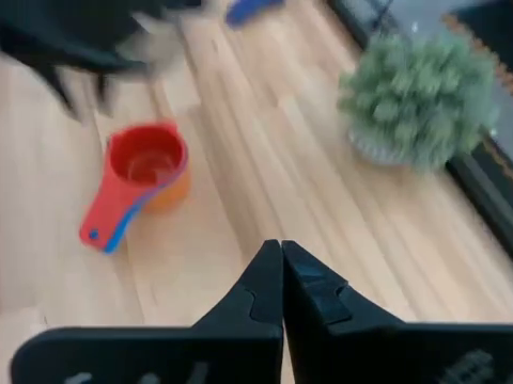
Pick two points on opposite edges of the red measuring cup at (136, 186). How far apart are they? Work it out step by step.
Physical span ≈ 8.4 cm
Edge pixels: (103, 176), (180, 200)
Span in the image = √((180 − 103)² + (200 − 176)²) = 81 px
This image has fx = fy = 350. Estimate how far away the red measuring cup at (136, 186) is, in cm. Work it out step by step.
Depth = focal length × physical span ÷ span in the image = 350 × 8.4 ÷ 81 = 36.3 cm
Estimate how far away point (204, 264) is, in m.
0.360
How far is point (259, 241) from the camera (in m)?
0.375
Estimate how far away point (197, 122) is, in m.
0.442
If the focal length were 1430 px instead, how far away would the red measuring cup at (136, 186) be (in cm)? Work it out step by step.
Depth = focal length × physical span ÷ span in the image = 1430 × 8.4 ÷ 81 = 148.3 cm
